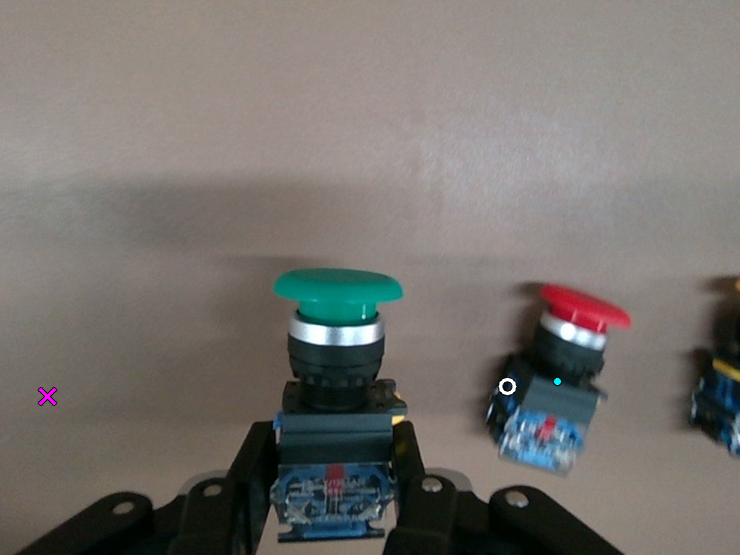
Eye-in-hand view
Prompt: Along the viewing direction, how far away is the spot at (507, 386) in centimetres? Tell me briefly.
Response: 21.8 cm.

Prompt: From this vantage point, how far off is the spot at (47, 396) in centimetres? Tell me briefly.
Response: It's 22.4 cm away.

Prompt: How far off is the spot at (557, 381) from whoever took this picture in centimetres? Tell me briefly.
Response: 20.7 cm, roughly.

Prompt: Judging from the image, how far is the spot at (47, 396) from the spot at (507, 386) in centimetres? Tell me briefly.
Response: approx 21.6 cm

